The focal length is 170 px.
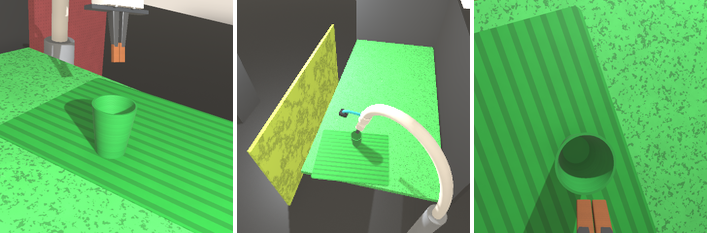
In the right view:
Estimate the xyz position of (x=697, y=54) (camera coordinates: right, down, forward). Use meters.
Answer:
(0.192, -0.111, 0.327)

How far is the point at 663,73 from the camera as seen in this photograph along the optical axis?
0.312 metres

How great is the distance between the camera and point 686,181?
0.322m

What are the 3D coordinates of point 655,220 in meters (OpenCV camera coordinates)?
(0.111, 0.182, 0.308)

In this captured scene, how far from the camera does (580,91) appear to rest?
0.276 metres

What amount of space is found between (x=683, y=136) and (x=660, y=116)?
56mm

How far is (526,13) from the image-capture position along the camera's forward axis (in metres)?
0.258

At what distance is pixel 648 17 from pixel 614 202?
323 millimetres

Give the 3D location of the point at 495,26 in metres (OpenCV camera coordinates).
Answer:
(-0.148, -0.140, 0.247)

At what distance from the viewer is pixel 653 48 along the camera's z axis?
1.009ft

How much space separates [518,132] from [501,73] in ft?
0.312

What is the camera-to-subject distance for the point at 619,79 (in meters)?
0.293

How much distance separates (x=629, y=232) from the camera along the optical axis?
0.296 metres

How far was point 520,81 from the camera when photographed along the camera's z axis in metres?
0.254

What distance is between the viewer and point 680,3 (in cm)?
32.0
